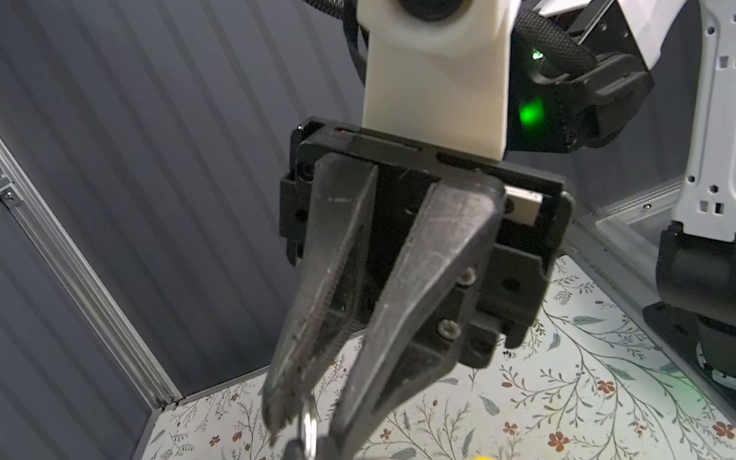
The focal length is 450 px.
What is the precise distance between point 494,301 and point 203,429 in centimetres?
65.3

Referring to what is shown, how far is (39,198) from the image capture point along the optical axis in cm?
65.3

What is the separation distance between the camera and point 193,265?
0.729 meters

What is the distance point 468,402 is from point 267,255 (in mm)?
364

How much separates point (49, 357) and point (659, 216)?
0.903 m

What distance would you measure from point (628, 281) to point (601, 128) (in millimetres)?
439

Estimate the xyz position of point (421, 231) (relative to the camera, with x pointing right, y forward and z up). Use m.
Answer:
(0.014, 0.133, 0.000)

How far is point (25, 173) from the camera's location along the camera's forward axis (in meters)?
0.637

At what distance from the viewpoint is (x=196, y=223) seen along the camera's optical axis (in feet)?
2.293

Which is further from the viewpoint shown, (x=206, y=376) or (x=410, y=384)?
(x=206, y=376)

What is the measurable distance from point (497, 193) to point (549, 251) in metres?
0.033

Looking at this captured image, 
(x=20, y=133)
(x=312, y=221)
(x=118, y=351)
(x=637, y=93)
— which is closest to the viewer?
(x=312, y=221)

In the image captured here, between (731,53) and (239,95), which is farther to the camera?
(239,95)

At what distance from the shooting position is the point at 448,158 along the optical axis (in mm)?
166

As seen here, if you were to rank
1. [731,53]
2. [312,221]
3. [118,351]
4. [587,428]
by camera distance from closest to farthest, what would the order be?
[312,221]
[731,53]
[587,428]
[118,351]

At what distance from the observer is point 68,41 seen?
0.568 meters

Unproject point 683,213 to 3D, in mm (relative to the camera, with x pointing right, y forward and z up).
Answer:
(259, 417, 15)

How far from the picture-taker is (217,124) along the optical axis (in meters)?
0.635

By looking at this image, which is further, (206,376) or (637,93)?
(206,376)

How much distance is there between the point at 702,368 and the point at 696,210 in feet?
0.536

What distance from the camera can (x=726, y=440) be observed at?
43.5 cm

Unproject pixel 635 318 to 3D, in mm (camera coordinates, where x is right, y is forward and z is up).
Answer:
(299, 568, -92)

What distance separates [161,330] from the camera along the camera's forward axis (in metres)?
0.780
